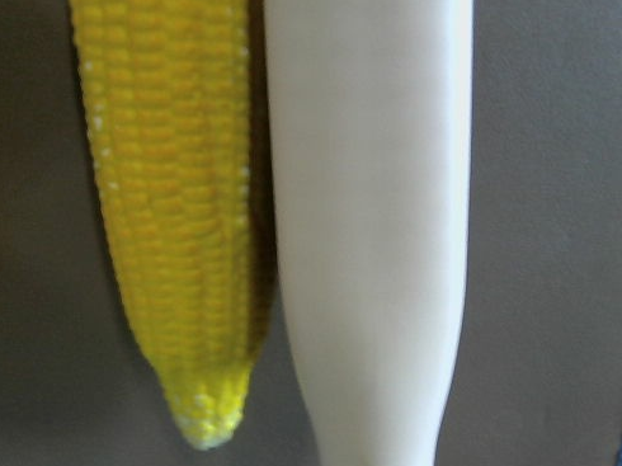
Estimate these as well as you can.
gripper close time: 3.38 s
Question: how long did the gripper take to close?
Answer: The gripper took 3.38 s to close.

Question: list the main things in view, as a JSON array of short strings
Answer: ["corn cob", "smooth white tapered object", "grey surface"]

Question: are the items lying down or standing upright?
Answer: lying down

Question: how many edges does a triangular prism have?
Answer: nine edges

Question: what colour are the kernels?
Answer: The kernels are yellow.

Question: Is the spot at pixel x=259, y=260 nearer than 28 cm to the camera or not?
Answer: yes

